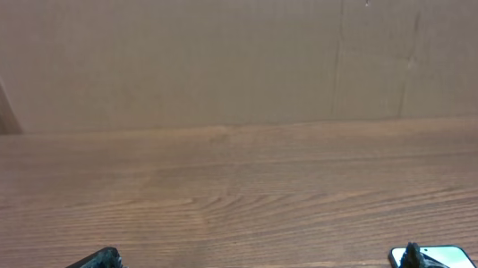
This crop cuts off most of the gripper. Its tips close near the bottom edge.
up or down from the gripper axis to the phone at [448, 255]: down
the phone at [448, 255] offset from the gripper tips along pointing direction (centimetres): 15.0
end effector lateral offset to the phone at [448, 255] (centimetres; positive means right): 18.6
